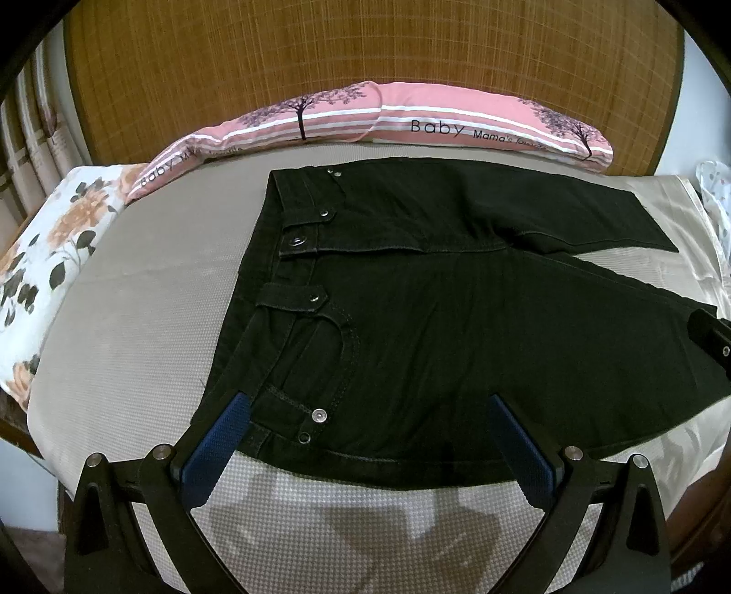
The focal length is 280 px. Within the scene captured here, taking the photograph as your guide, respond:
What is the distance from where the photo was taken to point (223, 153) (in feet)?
1.46

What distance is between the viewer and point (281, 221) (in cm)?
29.6

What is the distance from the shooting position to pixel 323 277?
9.72 inches

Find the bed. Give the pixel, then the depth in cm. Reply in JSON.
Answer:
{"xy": [137, 320], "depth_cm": 25.0}

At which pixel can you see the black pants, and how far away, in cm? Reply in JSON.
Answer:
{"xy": [457, 329], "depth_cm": 21.5}

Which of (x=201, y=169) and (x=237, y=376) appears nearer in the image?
(x=237, y=376)

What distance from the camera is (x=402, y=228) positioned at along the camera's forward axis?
268mm

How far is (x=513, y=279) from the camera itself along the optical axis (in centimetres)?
24.1

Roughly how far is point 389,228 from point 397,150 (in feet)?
0.85

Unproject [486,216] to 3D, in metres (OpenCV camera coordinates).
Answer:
(0.127, -0.100, 0.268)

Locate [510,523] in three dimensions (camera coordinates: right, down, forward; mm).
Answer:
(97, 143, 133)

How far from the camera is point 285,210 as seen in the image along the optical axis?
0.975ft

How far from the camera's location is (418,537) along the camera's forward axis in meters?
0.14

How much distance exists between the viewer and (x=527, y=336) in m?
0.21

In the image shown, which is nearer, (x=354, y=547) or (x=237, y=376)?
(x=354, y=547)

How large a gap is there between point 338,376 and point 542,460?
0.494 feet

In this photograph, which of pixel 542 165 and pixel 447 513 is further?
pixel 542 165

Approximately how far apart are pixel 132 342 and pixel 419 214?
0.35 m

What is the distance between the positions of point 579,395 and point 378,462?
0.17m
